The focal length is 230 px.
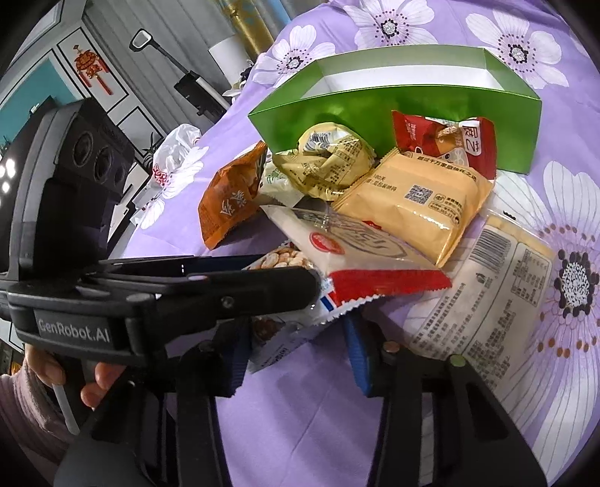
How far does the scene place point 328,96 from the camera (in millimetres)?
156

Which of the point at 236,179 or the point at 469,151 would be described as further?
the point at 236,179

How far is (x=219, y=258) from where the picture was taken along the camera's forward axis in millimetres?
141

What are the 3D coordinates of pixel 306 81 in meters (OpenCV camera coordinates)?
(0.008, -0.239, 0.274)

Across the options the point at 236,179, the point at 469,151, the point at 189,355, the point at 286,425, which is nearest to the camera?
the point at 189,355

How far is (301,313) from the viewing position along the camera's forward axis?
3.86 inches

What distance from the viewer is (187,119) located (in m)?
1.63

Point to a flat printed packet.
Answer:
(499, 292)

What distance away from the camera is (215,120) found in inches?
47.66

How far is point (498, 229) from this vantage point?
95mm

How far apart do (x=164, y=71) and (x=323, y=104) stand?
1.92 metres

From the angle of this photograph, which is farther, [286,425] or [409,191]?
[409,191]

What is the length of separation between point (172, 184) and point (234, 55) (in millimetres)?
940

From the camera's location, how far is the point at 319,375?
10.9cm

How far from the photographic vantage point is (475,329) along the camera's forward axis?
76mm

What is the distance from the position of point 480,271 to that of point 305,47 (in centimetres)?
67.2

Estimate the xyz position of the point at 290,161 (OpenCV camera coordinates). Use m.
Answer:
(-0.008, -0.062, 0.164)

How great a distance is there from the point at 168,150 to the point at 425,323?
87.8cm
